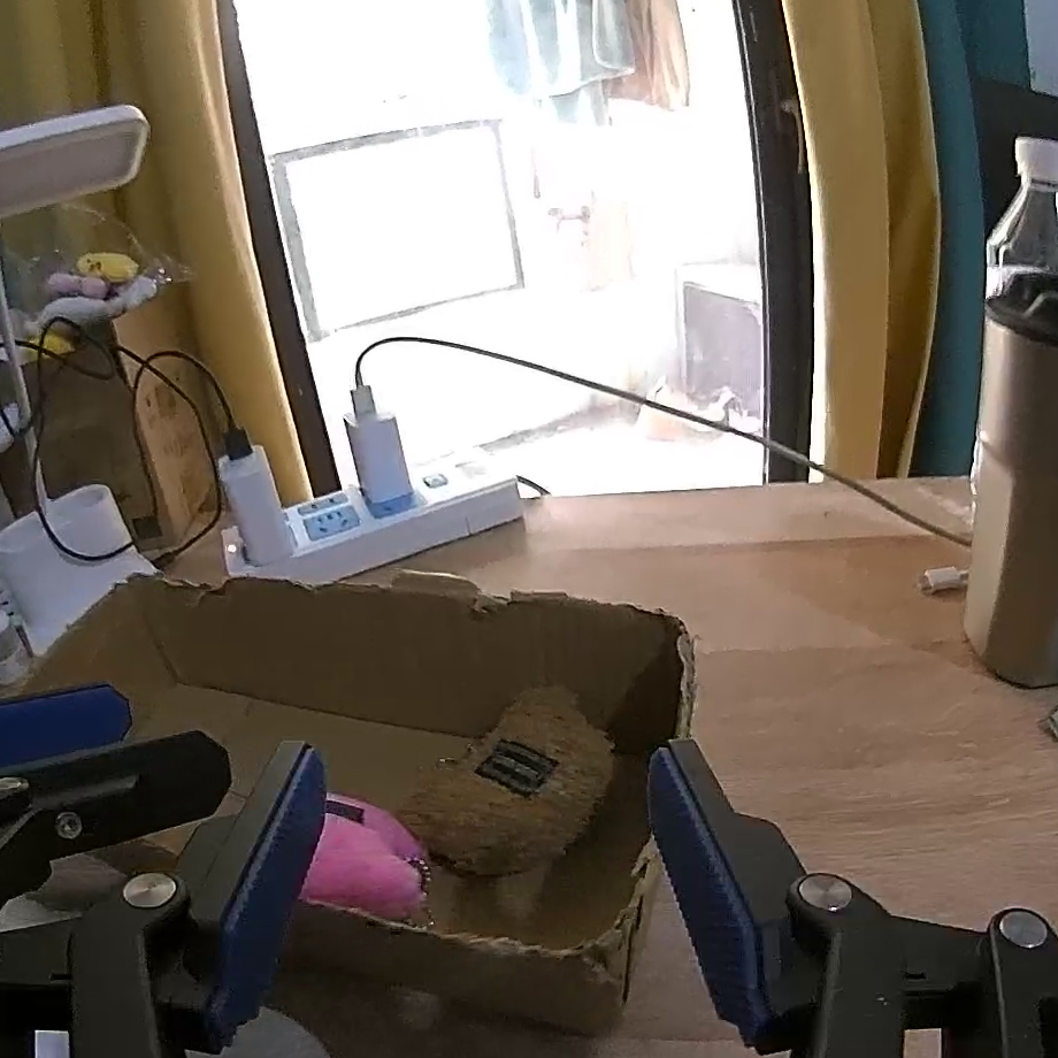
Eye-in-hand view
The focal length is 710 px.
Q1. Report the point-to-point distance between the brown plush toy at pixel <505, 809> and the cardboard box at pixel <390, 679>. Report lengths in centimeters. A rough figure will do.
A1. about 9 centimetres

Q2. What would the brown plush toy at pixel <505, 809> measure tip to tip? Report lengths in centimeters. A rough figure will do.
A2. about 7 centimetres

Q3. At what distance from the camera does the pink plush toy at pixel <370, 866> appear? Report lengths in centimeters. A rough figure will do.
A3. about 19 centimetres

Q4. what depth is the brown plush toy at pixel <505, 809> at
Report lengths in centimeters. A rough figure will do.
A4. about 21 centimetres

